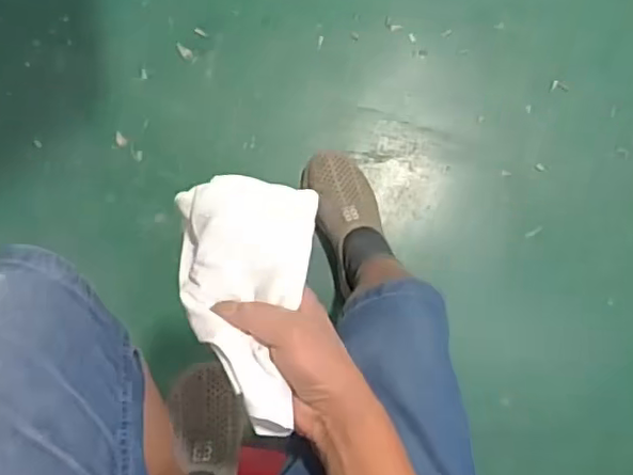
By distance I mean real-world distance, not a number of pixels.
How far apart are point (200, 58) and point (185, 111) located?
0.285ft

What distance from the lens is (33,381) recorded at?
42.1cm

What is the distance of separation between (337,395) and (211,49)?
729 millimetres

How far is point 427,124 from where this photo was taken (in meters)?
1.02

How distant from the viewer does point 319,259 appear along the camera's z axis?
3.300ft

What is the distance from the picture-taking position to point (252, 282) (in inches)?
18.35

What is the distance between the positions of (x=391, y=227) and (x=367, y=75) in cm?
24.2

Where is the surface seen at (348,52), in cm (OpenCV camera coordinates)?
(5.1, -28.9, 102.1)

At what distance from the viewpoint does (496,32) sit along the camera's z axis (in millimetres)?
1019

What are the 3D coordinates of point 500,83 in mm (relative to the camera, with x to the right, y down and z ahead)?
(288, -241, 1016)

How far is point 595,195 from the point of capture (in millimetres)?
998

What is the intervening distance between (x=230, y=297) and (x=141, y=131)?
1.988 ft

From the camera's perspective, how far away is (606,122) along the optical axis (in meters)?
0.99

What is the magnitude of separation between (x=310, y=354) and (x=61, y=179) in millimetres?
707

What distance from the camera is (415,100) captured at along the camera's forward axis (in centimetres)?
101.9

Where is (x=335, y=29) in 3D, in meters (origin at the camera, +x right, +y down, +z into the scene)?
(0.031, -0.325, 1.021)

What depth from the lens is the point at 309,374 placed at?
43.4cm

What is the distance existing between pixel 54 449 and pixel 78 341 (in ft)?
0.23
